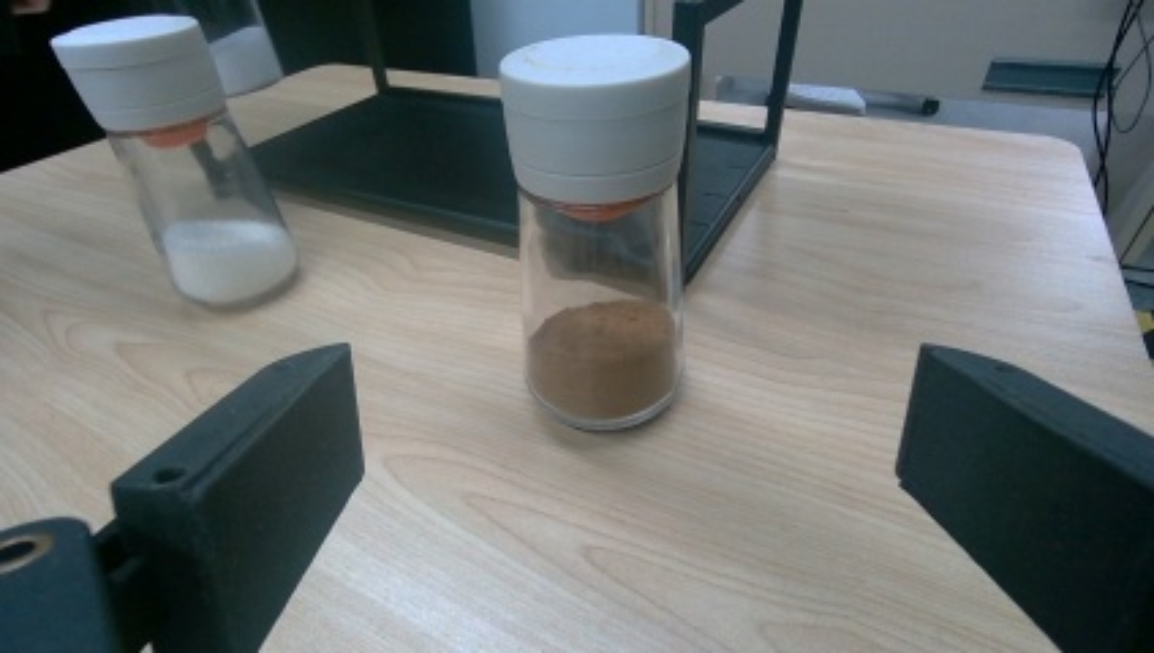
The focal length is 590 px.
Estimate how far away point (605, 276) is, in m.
0.174
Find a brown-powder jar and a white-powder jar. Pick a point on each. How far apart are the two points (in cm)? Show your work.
Brown-powder jar: pixel (600, 232), depth ≈ 16.5 cm
White-powder jar: pixel (191, 164), depth ≈ 25.0 cm
Difference across the image ≈ 17.5 cm
Depth difference = 25.0 - 16.5 = 8.5 cm
Distance = sqrt(difference across the image^2 + depth difference^2) = sqrt(17.5^2 + 8.5^2) = 19.5 cm
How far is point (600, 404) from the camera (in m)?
0.200
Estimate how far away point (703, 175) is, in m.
0.358
